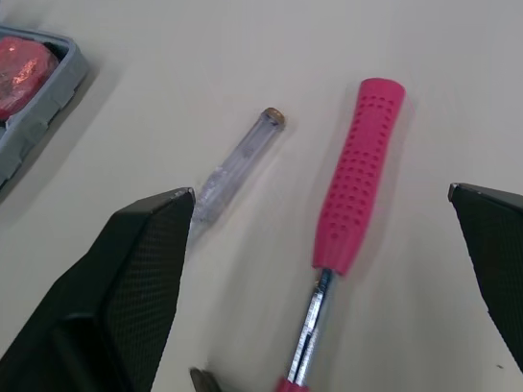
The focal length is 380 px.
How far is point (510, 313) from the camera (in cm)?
7.5
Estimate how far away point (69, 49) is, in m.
0.243
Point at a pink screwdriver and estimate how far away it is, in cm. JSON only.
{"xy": [351, 195], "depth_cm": 16.6}
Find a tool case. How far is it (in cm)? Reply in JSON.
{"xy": [6, 142], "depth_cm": 21.2}
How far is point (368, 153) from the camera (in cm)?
17.6
